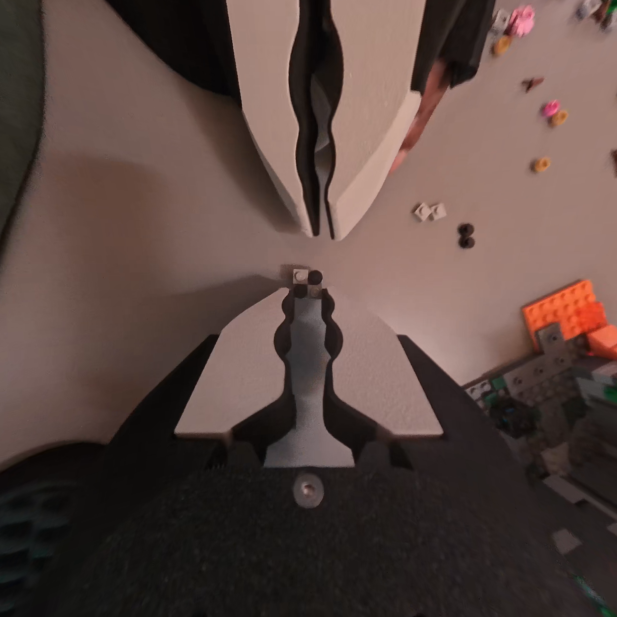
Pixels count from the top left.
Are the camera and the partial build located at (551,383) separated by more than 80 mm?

yes

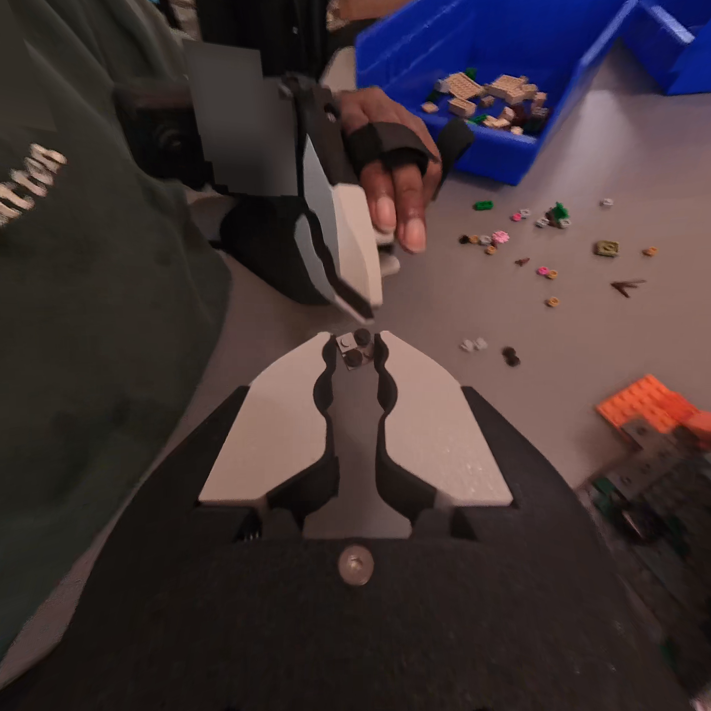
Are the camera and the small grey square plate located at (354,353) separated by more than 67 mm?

yes

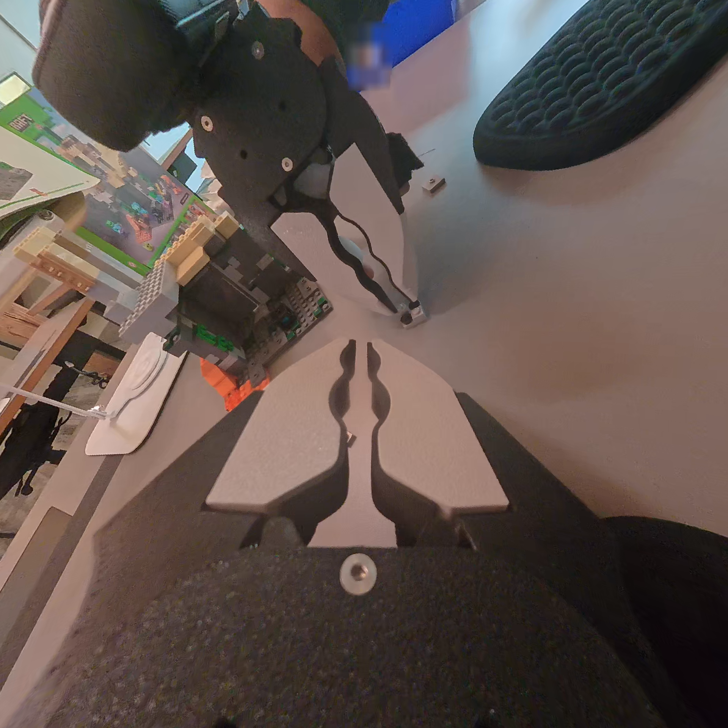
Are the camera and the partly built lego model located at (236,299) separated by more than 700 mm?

no

